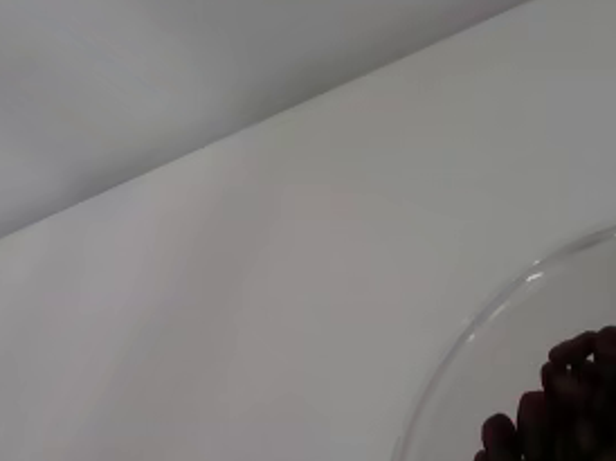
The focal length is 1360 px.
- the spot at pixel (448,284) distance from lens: 45.8cm
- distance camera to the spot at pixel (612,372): 28.4cm
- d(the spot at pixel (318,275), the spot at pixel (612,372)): 25.3cm
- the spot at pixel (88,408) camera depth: 61.7cm
